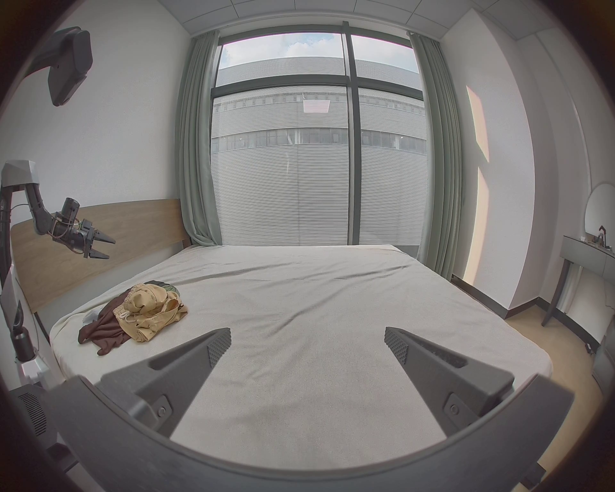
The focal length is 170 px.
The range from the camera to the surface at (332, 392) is 11.2 inches.
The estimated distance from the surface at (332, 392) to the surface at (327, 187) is 59.6 inches.
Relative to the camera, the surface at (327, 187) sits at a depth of 59.5 inches.
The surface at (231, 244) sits 63.7 inches from the camera.
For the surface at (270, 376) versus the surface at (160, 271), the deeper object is the surface at (160, 271).
